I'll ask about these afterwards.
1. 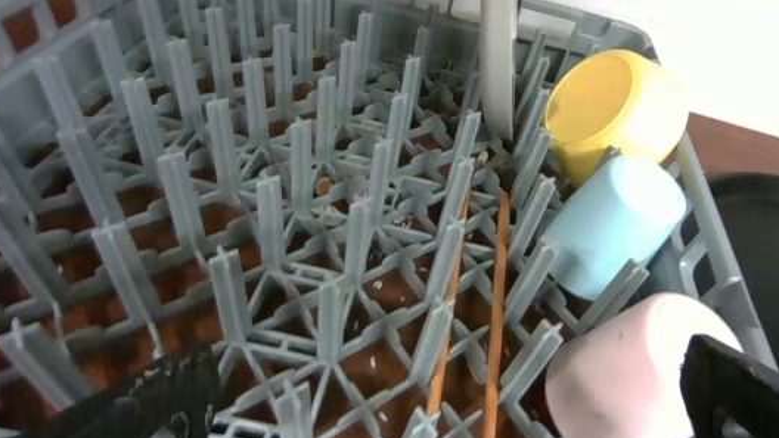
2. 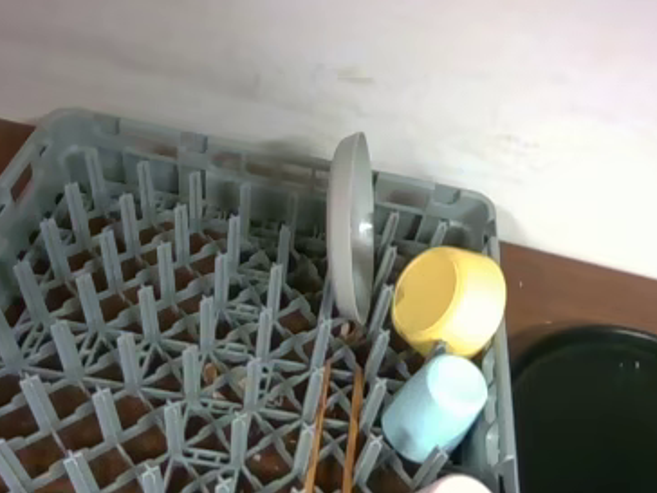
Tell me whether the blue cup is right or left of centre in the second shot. right
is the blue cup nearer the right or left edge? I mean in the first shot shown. right
